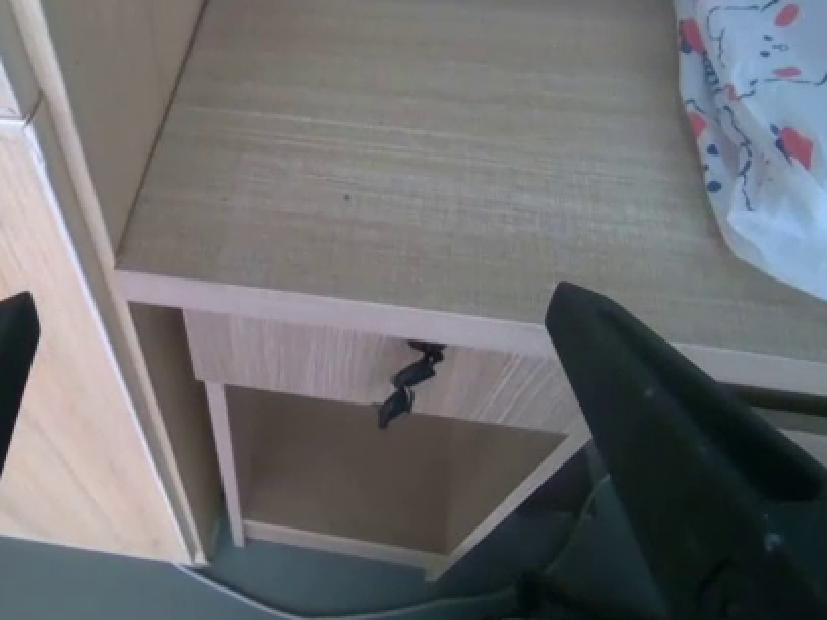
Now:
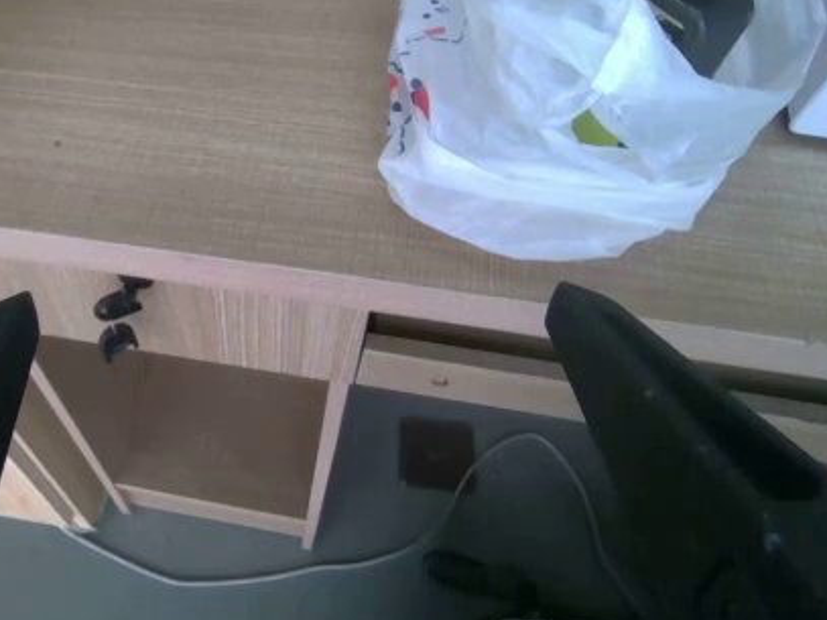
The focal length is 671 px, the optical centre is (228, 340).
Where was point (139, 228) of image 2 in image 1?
[470, 297]
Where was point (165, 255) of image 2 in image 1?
[504, 325]
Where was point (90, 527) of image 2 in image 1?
[205, 562]
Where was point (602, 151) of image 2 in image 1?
out of view
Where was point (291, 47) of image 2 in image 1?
[565, 87]
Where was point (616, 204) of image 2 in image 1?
out of view
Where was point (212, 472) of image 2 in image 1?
[342, 506]
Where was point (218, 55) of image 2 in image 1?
[488, 96]
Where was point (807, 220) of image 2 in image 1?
out of view
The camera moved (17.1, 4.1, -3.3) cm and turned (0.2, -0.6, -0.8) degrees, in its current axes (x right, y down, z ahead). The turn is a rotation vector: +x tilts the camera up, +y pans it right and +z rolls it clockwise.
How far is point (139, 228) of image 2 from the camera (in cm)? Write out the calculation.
Same point in image 1: (470, 297)
Lens distortion: small
With the camera's turn undone = (470, 297) rotated by (-0.2, 0.6, 0.8) degrees = (478, 303)
Shift in x = 478 - 139 = 339 px
Pixels from centre = 478 - 228 = 250 px
Depth = (focal length * move right - pixels from centre * move ahead) / shift = (671 * 17.1 - 250 * (-3.3)) / 339 = (11474.1 - (-825)) / 339 = 12299.1 / 339 = 36.3 cm
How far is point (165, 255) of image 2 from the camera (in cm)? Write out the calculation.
Same point in image 1: (504, 325)
Lens distortion: small
With the camera's turn undone = (504, 325) rotated by (-0.2, 0.6, 0.8) degrees = (512, 331)
Shift in x = 512 - 165 = 347 px
Pixels from centre = 512 - 228 = 284 px
Depth = (focal length * move right - pixels from centre * move ahead) / shift = (671 * 17.1 - 284 * (-3.3)) / 347 = (11474.1 - (-937.2)) / 347 = 12411.3 / 347 = 35.8 cm
